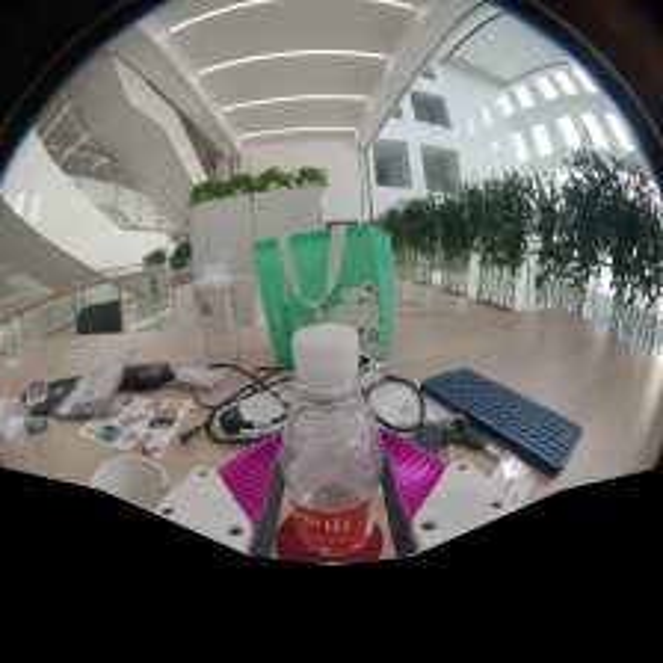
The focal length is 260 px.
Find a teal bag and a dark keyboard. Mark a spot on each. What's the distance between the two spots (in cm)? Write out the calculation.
Teal bag: pixel (341, 273), depth: about 44.6 cm
Dark keyboard: pixel (540, 436), depth: about 21.6 cm
Difference in the image plane: about 33.2 cm
Depth difference = 44.6 - 21.6 = 23.0 cm
Straight-line distance = sqrt(difference in the image plane^2 + depth difference^2) = sqrt(33.2^2 + 23.0^2) = 40.4 cm
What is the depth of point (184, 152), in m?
4.381
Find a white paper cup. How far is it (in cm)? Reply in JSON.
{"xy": [140, 480], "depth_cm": 18.9}
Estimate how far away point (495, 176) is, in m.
1.928
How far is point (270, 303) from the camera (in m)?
0.493
